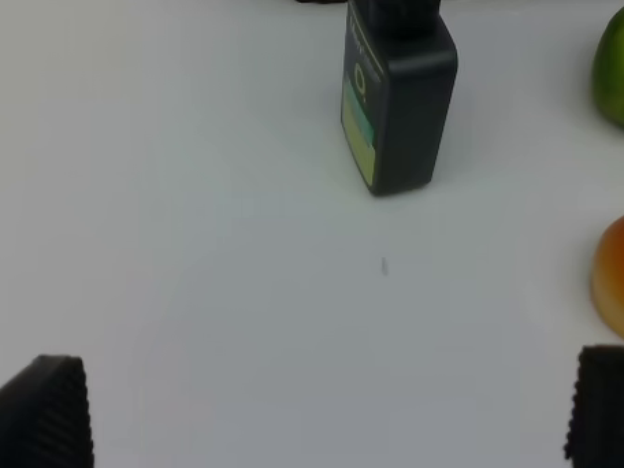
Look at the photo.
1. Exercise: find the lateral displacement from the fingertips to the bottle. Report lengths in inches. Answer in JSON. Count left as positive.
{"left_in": -1.5}
